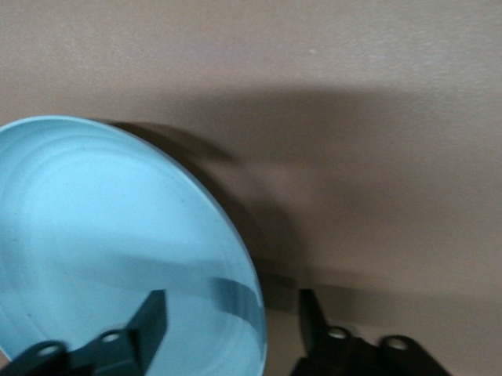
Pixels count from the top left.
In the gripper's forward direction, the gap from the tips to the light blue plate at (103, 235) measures 21 millimeters.
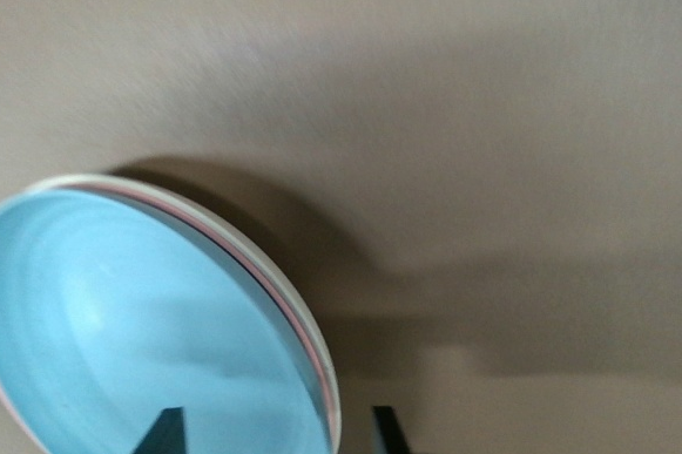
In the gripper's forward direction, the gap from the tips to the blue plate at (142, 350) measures 44 millimeters.
